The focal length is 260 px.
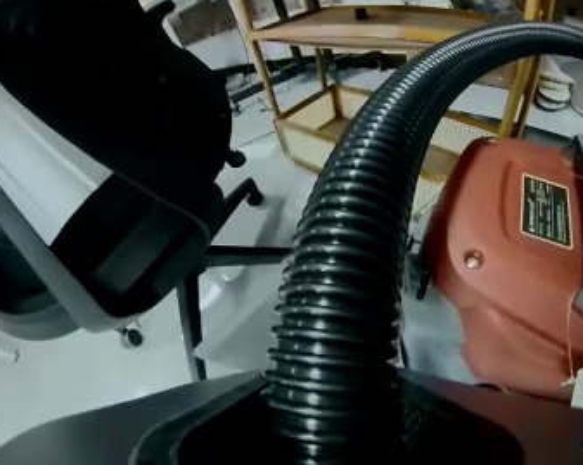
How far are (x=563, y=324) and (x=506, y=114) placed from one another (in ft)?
1.213

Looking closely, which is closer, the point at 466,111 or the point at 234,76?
the point at 466,111

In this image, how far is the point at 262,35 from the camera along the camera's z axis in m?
0.581

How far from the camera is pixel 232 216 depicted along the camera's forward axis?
3.018 feet

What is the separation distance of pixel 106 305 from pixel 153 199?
142 millimetres

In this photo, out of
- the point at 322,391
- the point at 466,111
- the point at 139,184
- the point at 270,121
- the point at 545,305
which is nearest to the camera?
the point at 322,391

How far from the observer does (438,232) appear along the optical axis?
157mm

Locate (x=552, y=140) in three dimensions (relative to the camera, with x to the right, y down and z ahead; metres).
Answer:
(0.878, -0.331, 0.614)

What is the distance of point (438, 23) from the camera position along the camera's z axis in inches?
15.85

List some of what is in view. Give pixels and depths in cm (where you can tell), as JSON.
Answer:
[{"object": "round red vacuum cleaner", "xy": [530, 267], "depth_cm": 11.8}, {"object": "ribbed black hose", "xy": [348, 267]}]

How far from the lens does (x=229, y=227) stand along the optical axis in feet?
2.939

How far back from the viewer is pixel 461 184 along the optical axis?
16.3 centimetres

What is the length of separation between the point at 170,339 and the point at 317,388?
2.617 feet

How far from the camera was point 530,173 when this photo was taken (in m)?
0.151

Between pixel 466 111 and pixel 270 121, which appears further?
pixel 270 121

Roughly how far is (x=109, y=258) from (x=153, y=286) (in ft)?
0.275

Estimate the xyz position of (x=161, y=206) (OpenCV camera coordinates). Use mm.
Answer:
(-160, -32, 310)

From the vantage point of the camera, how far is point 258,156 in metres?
1.083
